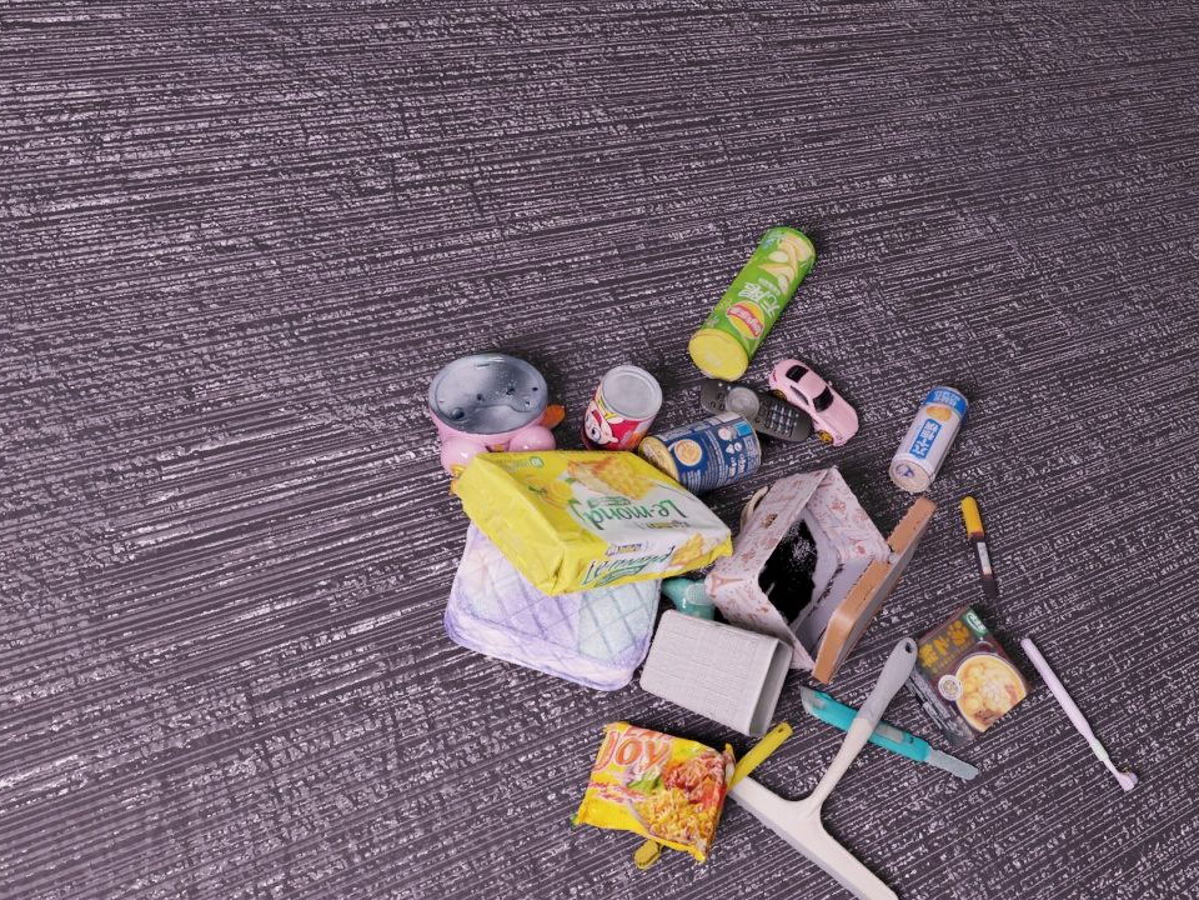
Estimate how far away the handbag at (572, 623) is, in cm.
108.3
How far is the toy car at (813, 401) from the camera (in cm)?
133.4
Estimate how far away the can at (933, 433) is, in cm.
135.2
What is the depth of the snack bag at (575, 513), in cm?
107.3
